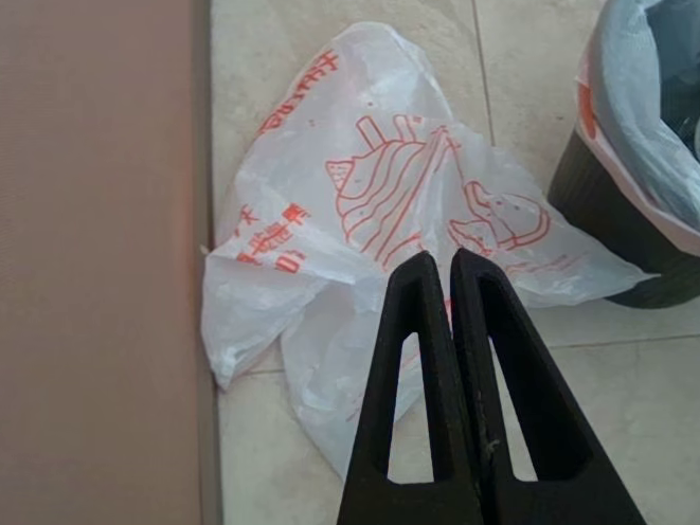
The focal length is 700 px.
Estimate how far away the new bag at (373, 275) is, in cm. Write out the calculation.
Physical size ~ 28.7 cm
Edges: (282, 369), (500, 148)
Size in pixels = sqrt((500 - 282)**2 + (369 - 148)**2) = 310 px
Distance = focal length * physical size / size in pixels = 700 * 28.7 / 310 = 64.8 cm
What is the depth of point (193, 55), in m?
0.72
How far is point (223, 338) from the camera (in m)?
0.59
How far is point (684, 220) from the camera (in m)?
0.45
